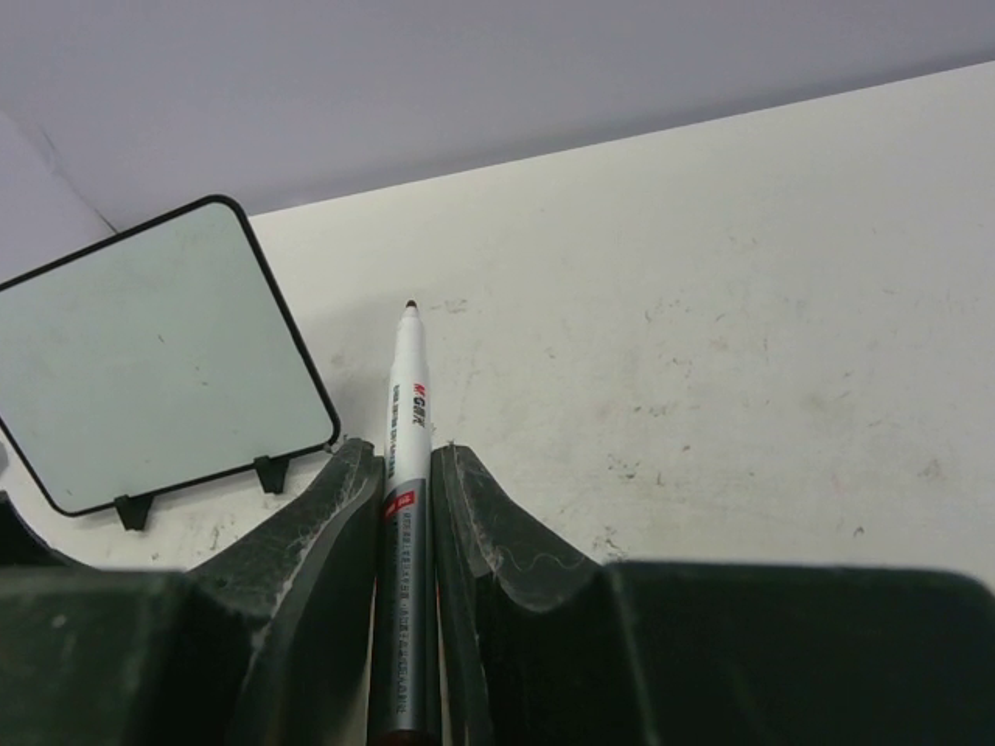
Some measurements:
> For my depth test, please say which of the whiteboard seen at (x=134, y=356) and the marker seen at (x=403, y=653) is the farther object.
The whiteboard, by depth.
> How much is the width of the whiteboard seen at (x=134, y=356)?
The whiteboard seen at (x=134, y=356): about 20.8 centimetres.
> I need the actual distance from the whiteboard seen at (x=134, y=356) to the marker seen at (x=403, y=653), not the on-screen one.
I get 49.9 centimetres.
